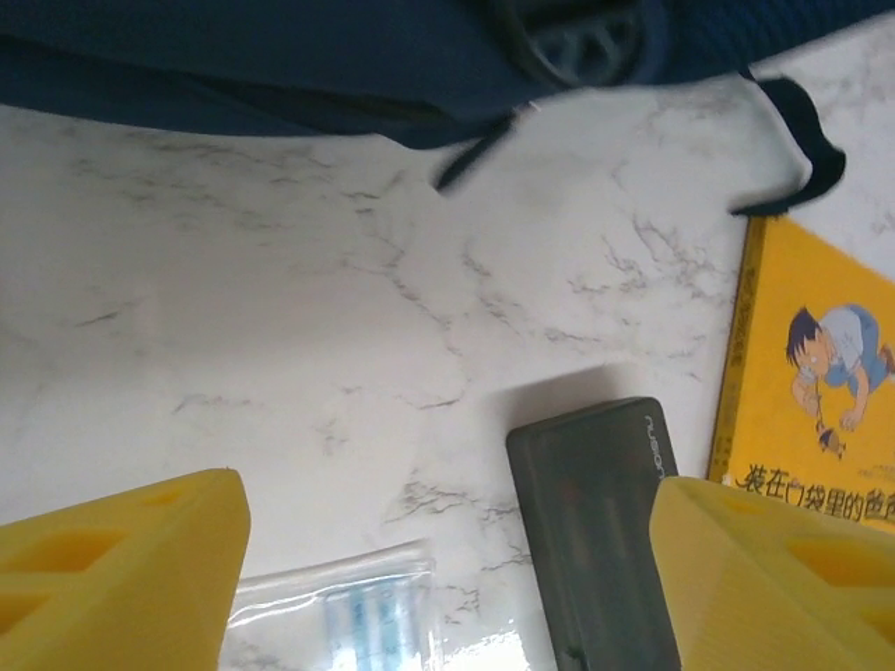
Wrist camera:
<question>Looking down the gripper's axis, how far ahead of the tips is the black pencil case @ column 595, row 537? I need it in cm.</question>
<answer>Approx. 9.3 cm.</answer>
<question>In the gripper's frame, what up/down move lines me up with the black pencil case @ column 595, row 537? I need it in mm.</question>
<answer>Down: 96 mm.</answer>
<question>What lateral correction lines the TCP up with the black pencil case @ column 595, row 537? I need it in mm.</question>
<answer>Right: 57 mm.</answer>
